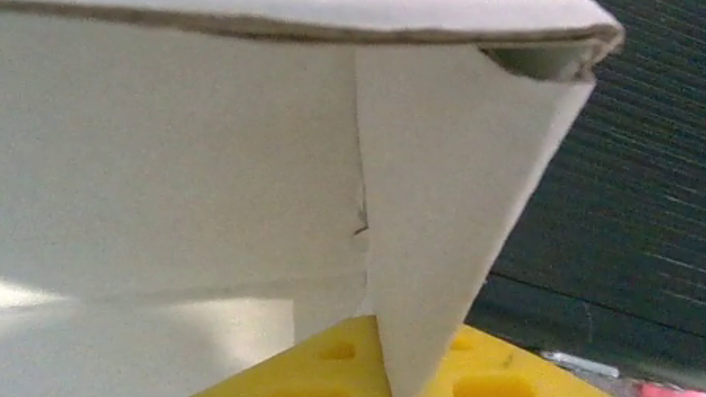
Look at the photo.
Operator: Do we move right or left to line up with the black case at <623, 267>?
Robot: Right.
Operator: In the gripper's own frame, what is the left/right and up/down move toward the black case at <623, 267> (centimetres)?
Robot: Move the gripper 7 centimeters to the right and 5 centimeters down.
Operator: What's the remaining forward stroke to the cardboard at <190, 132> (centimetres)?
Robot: 5 centimeters.
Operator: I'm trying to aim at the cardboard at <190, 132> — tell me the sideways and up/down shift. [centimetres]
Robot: 4 centimeters to the left, 1 centimeter up.
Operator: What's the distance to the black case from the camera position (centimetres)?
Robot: 18 centimeters.
